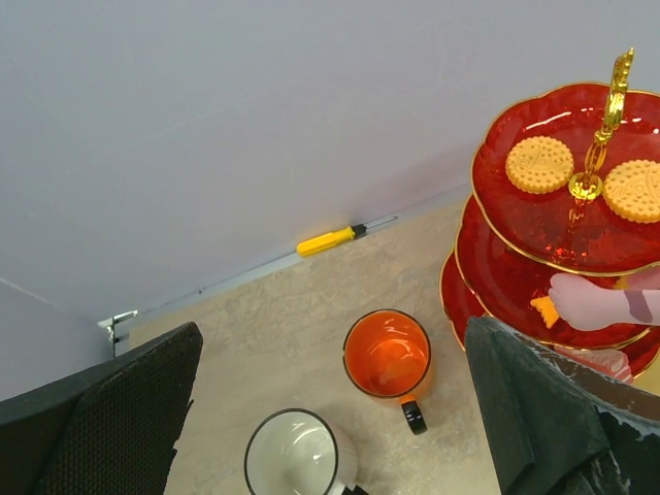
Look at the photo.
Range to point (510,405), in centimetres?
I'd estimate 10.5 cm.
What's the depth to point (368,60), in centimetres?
About 43.4 cm from the camera.
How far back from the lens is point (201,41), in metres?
Estimated at 0.383 m.
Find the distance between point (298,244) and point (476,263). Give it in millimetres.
roughly 295 mm
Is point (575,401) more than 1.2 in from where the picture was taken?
Yep.
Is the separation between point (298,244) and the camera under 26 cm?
Nope.
